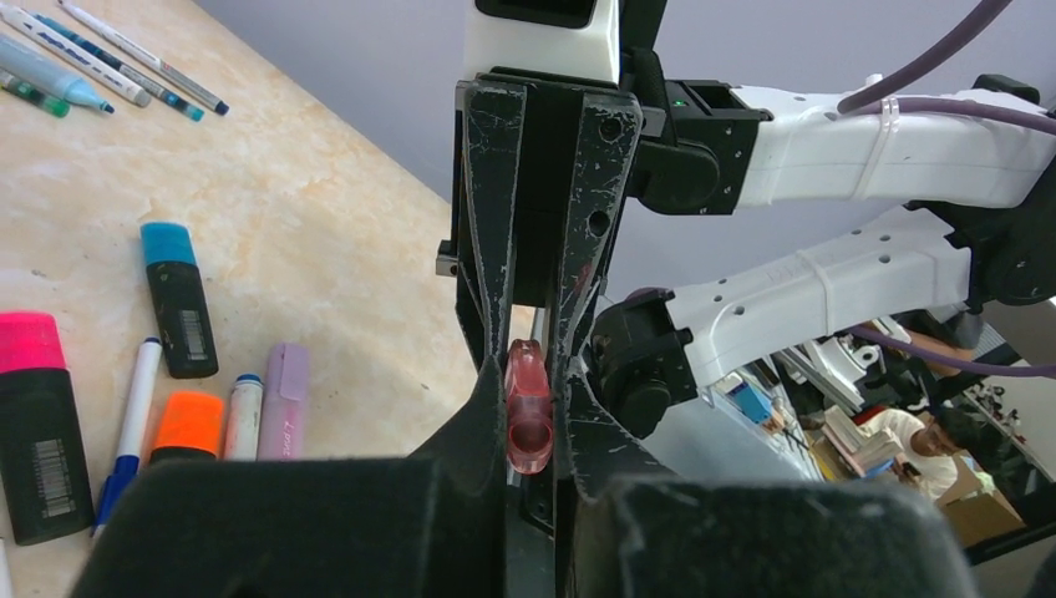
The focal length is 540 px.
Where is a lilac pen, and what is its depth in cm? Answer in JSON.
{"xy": [280, 442], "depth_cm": 29.3}
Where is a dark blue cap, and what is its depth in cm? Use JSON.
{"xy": [166, 237], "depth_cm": 32.6}
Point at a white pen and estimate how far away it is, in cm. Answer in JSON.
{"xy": [115, 77], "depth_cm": 39.3}
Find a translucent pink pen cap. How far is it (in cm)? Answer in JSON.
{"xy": [31, 348], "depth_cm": 24.0}
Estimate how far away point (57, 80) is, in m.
0.353
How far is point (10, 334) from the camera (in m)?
0.239
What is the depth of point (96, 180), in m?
0.338
